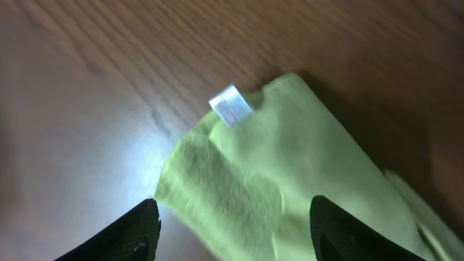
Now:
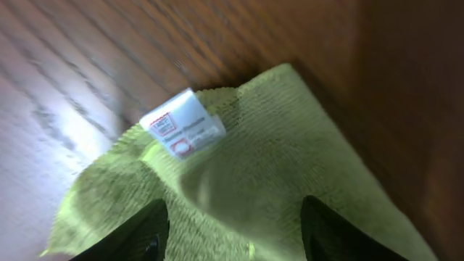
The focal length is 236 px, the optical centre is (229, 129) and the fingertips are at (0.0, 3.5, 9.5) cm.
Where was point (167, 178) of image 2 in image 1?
[223, 146]
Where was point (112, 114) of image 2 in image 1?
[193, 114]
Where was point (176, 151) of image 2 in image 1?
[228, 120]
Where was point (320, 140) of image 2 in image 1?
[320, 121]
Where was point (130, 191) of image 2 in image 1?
[202, 158]
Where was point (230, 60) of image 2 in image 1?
[260, 74]
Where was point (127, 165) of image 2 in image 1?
[200, 141]
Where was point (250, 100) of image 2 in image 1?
[270, 95]
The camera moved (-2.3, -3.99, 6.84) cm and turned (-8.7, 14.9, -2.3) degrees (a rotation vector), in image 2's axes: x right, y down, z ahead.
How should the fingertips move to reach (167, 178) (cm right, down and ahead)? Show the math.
In image 1: (223, 146)
Lens distortion: small
Corrected for the turn = (223, 146) rotated by (8.7, -14.9, 2.3) degrees = (160, 108)
Parallax in y = 108 - 178 = -70 px
Pixels from centre = 108 - 129 = -21 px
Depth = (focal length * move down - pixels from centre * move ahead) / parallax = (236 * (-3.99) - (-21) * 6.84) / (-70) = (-941.64 - (-143.64)) / (-70) = -798 / (-70) = 11.4 cm
Right of the camera = (x - centre x) * depth / focal length = (167 - 229) * 11.4 / 236 = -3.0 cm
Down from the camera = (y - centre y) * depth / focal length = (178 - 129) * 11.4 / 236 = 2.4 cm
From the fingertips = (right, down, depth) - fingertips = (-3.0, 2.4, 11.4) - (0.0, 3.5, 9.5) = (-3.0, -1.1, 1.9) cm
Would the fingertips close on that exact spot? no
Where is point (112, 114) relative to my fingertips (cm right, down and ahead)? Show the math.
In image 1: (193, 114)
Lens distortion: small
Corrected for the turn = (193, 114) rotated by (8.7, -14.9, 2.3) degrees = (126, 72)
Parallax in y = 72 - 114 = -42 px
Pixels from centre = 72 - 129 = -57 px
Depth = (focal length * move down - pixels from centre * move ahead) / parallax = (236 * (-3.99) - (-57) * 6.84) / (-42) = (-941.64 - (-389.88)) / (-42) = -551.76 / (-42) = 13.1 cm
Right of the camera = (x - centre x) * depth / focal length = (112 - 229) * 13.1 / 236 = -6.5 cm
Down from the camera = (y - centre y) * depth / focal length = (114 - 129) * 13.1 / 236 = -0.8 cm
From the fingertips = (right, down, depth) - fingertips = (-6.5, -0.8, 13.1) - (0.0, 3.5, 9.5) = (-6.5, -4.3, 3.6) cm
Would the fingertips close on that exact spot? no
